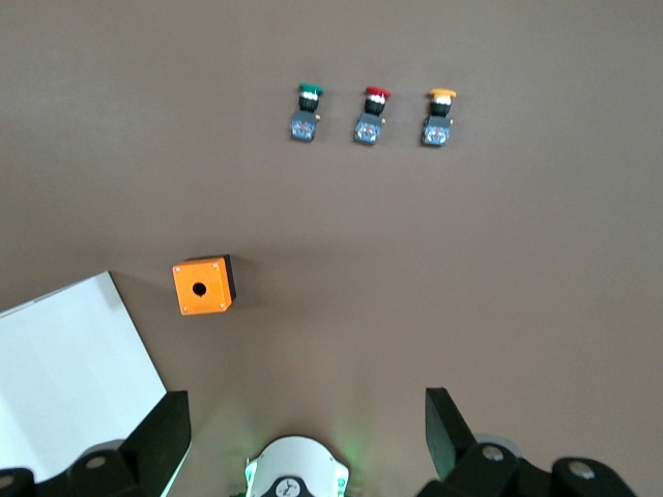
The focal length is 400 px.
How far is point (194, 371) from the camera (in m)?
0.706
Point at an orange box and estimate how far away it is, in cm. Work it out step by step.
Pixel: (203, 279)
Endpoints: (201, 258), (207, 313)
Apparent size = sqrt((207 - 201)^2 + (313 - 258)^2) = 55 px
True size ≈ 8.4 cm
Distance from the camera = focal length * true size / apparent size = 400 * 8.4 / 55 = 61.1 cm
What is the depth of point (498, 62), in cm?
58.7
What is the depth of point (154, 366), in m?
0.706
